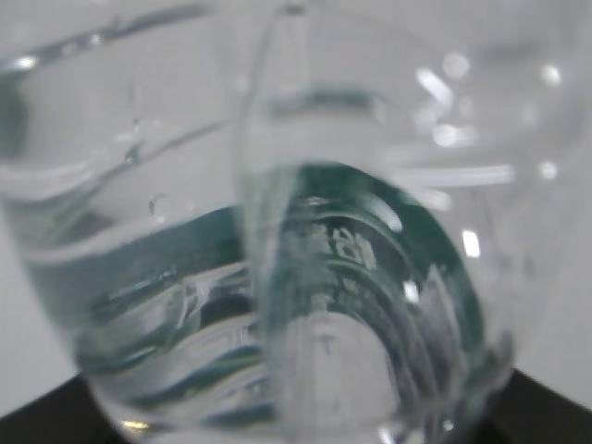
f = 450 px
What's the camera depth reading for the spot at pixel (24, 334), in metres? A rough figure will do. Leave out the unit. 0.28
Next, the distance between the spot at pixel (4, 363) and the spot at pixel (24, 334). Use metres. A rough figure will do. Leave out the unit. 0.02
Estimate the camera's range to the spot at pixel (4, 363). Use metres. A rough figure will do. Leave out the unit. 0.26
Could you check if the spot at pixel (40, 368) is closer to the camera than 0.6 m? Answer yes or no. Yes
Give me the range from the camera to the spot at pixel (18, 394). Use metres. A rough figure will do. Leave out the unit. 0.27
What's the camera's distance to the spot at pixel (4, 340), in metres? A rough figure will do. Leave out the unit. 0.26
How far is the spot at pixel (18, 394) located from the spot at pixel (4, 340), in metres? A rough figure will do. Leave out the unit. 0.04
